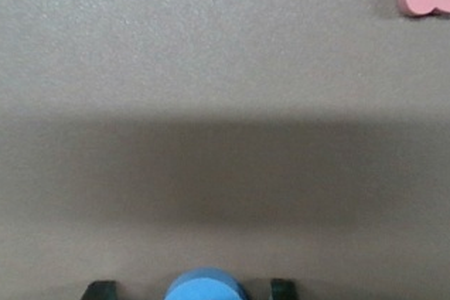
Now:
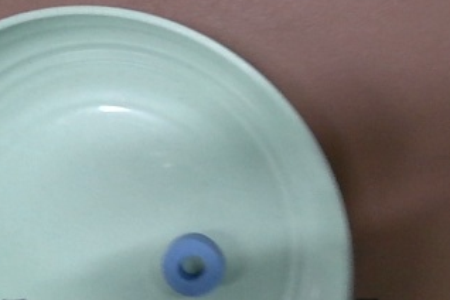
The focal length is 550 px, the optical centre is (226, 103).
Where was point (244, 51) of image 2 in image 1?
out of view
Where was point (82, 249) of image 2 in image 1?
out of view
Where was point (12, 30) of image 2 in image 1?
out of view
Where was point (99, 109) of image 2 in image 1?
out of view
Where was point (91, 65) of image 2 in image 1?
out of view
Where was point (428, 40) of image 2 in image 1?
out of view
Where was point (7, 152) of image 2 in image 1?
out of view
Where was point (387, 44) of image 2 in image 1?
out of view
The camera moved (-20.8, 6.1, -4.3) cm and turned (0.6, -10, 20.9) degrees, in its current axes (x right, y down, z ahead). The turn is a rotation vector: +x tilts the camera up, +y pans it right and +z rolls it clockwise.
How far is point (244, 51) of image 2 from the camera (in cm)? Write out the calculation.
Match in image 1: out of view, so can't triangulate
Estimated depth ≈ 22.1 cm
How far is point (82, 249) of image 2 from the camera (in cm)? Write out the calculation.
Match in image 1: out of view, so can't triangulate
Estimated depth ≈ 23.2 cm
